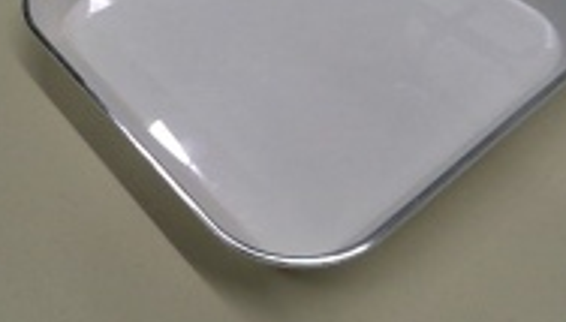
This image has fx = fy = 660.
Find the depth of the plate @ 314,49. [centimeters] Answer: It's about 22.4 centimeters away.
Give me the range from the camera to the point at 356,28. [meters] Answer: 0.230 meters.
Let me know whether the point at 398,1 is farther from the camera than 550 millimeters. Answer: no
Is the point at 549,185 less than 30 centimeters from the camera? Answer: yes
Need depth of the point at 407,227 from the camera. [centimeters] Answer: Roughly 18.8 centimeters from the viewpoint.
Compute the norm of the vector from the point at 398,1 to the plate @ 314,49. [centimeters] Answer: approx 3.9 centimeters
